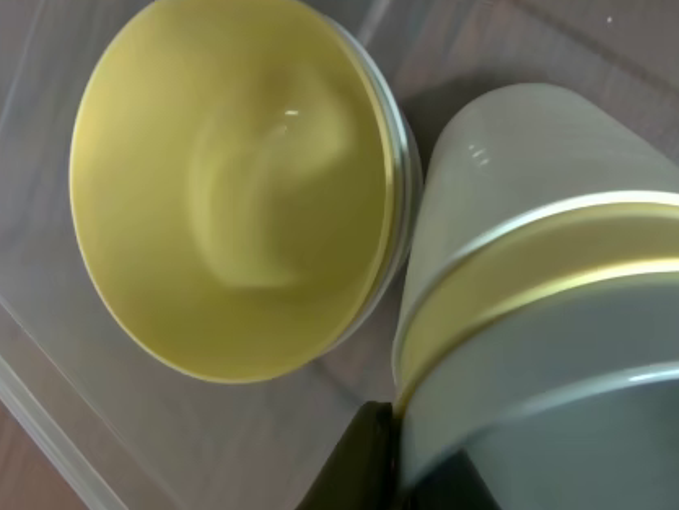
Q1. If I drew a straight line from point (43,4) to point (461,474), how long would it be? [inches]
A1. 12.6 in

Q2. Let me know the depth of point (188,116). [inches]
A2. 7.9 in

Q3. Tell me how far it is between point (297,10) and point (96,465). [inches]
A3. 10.5 in

